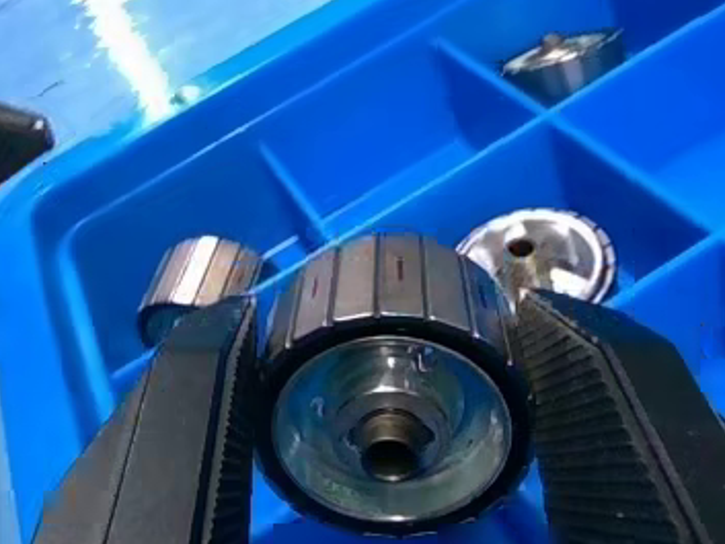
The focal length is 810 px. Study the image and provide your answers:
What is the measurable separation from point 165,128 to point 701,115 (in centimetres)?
13.3

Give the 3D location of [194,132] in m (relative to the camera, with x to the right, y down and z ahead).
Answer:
(-0.042, -0.035, 0.197)

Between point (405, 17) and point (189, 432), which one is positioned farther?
point (405, 17)

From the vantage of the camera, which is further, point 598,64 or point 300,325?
point 598,64

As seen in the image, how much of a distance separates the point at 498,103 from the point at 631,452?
145 mm

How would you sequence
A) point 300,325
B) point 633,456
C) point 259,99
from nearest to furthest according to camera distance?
point 633,456, point 300,325, point 259,99

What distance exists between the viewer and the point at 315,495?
99 millimetres

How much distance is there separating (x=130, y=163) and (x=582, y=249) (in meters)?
0.11

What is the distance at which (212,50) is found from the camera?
343 millimetres

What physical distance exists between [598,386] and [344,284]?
31mm

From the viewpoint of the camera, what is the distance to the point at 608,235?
0.19 m

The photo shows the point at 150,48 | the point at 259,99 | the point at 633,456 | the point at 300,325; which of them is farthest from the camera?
the point at 150,48

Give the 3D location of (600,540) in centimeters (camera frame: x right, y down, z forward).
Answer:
(2.2, 2.5, 7.7)

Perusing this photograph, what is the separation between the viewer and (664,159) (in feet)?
0.68

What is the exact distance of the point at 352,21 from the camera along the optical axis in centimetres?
20.1

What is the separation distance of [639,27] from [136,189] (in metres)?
0.14

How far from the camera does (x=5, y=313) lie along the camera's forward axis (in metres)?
0.17

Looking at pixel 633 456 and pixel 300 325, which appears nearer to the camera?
pixel 633 456

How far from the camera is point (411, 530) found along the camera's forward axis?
0.10 metres

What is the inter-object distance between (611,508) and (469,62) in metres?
0.15

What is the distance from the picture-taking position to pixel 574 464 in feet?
0.28

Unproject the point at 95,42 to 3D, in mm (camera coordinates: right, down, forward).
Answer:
(-130, -113, 382)

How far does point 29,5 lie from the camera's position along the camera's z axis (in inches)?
17.22
